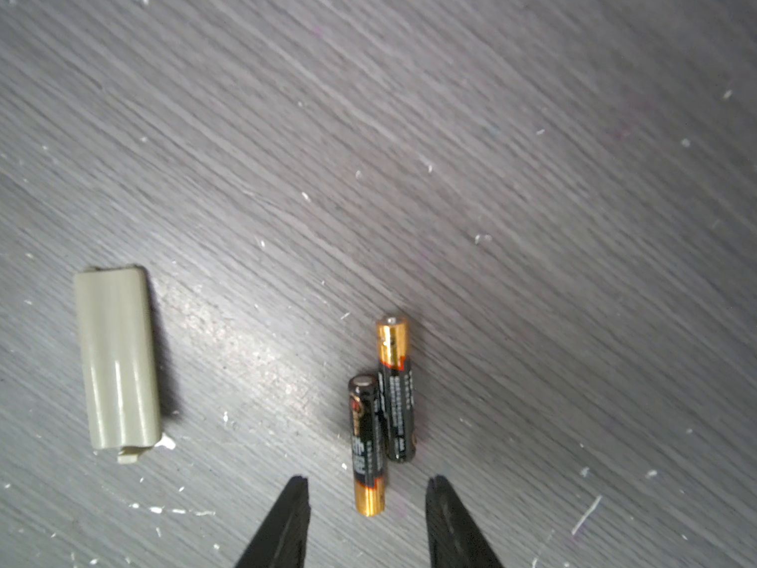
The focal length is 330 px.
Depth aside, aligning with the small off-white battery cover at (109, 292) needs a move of 83 mm to the left and 41 mm up.
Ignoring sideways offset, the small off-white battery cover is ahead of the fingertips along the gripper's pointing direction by 39 mm.
